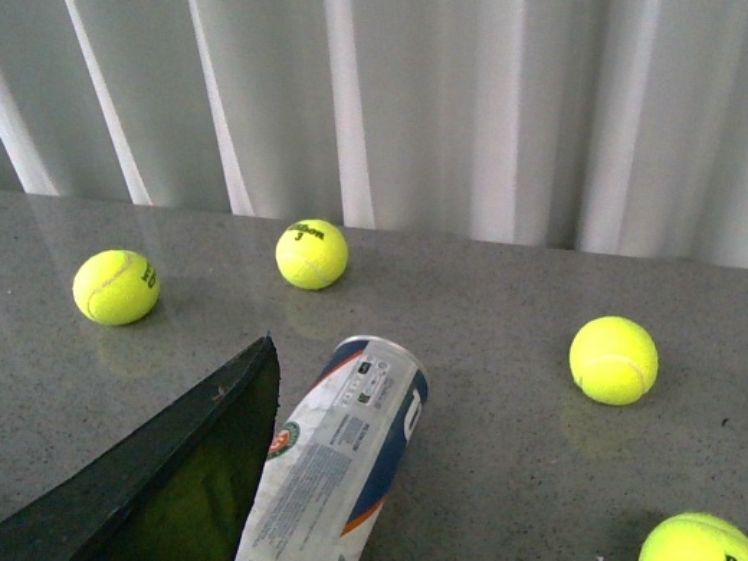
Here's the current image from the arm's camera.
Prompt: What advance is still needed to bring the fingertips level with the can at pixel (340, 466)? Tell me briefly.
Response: Close to 5.0 in.

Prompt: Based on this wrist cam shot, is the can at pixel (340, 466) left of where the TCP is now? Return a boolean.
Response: True

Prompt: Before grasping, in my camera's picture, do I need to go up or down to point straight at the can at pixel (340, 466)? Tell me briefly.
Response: Down, in its own frame.

